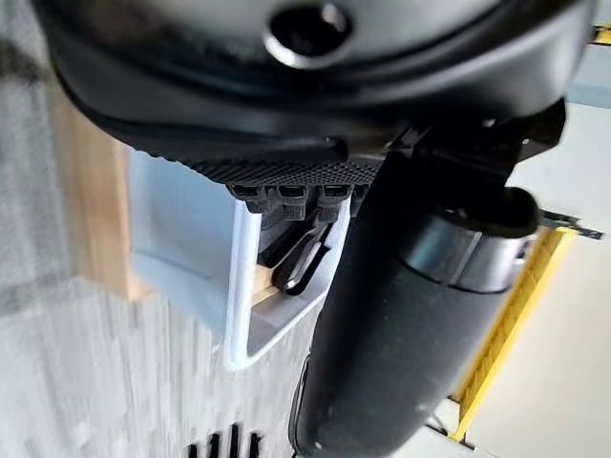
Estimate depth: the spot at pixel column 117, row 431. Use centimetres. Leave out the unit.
85.9

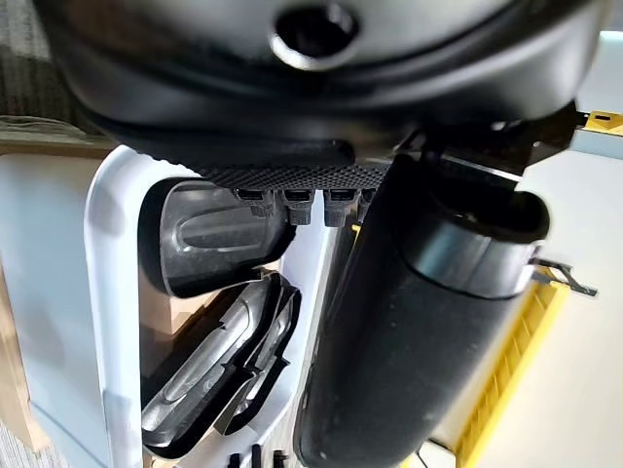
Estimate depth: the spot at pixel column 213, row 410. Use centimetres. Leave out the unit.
41.4

